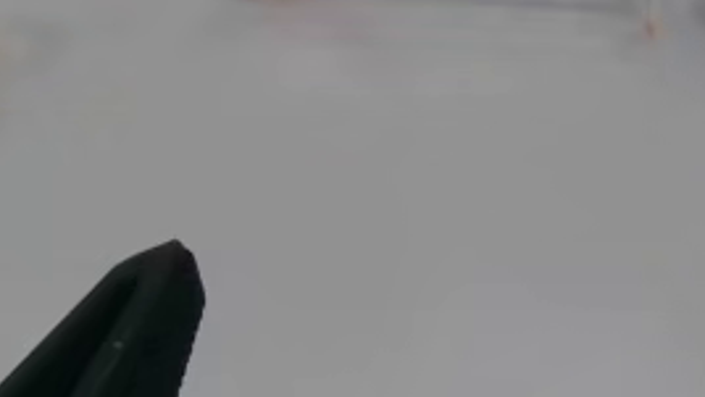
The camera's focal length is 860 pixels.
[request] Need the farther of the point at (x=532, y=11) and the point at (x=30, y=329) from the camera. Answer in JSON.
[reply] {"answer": "point at (x=532, y=11)"}
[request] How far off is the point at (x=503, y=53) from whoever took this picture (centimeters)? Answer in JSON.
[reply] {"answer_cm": 47.0}
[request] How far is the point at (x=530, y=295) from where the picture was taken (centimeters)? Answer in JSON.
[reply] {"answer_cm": 32.0}
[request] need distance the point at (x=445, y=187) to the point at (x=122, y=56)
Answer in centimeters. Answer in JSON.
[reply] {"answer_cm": 19.8}
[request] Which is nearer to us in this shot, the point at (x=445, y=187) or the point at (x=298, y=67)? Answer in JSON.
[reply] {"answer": "point at (x=445, y=187)"}
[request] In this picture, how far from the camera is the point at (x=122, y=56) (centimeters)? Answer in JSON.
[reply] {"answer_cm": 47.5}
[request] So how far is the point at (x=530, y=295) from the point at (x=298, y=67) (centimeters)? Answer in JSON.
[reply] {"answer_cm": 20.1}
